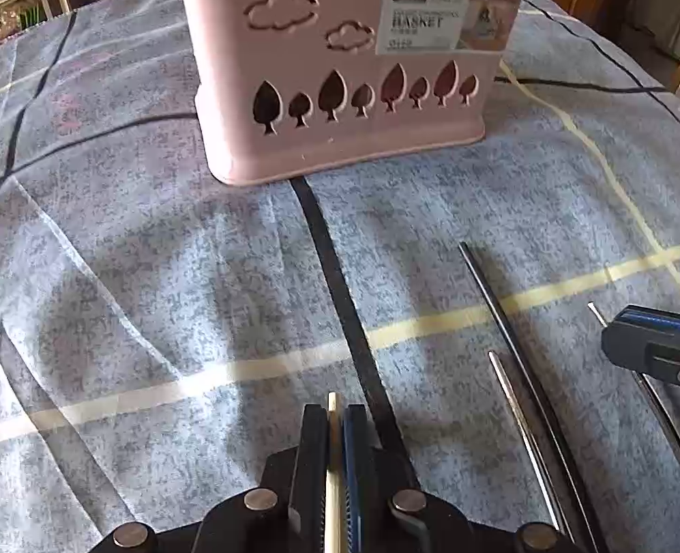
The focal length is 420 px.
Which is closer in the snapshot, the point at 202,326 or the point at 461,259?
the point at 202,326

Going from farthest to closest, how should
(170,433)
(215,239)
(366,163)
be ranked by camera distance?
(366,163), (215,239), (170,433)

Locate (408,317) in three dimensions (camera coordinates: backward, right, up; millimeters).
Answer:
(-147, 24, -14)

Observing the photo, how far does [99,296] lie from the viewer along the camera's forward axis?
0.14 meters

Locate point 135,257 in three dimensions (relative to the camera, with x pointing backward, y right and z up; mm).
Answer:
(-154, -82, 9)

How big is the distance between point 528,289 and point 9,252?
0.766ft

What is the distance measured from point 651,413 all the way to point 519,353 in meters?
0.07

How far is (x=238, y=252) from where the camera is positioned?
6.20 inches

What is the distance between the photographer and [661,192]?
0.20 m

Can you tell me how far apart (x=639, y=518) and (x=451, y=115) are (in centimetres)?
19.8

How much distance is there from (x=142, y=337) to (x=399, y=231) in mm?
107

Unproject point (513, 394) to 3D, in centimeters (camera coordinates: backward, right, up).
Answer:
(-13.3, 6.1, -4.0)

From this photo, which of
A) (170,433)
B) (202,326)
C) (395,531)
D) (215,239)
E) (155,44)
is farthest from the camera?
(155,44)

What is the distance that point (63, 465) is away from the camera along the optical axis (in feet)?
0.36

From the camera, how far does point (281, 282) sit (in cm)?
15.3

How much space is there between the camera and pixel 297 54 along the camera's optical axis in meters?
0.14

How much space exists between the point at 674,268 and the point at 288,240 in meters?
0.19

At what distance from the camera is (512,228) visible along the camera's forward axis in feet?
0.57

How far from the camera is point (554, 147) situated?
0.678 ft

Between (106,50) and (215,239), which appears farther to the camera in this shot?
(106,50)

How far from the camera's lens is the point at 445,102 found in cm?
18.7

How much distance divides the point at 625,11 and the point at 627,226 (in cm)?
340.9
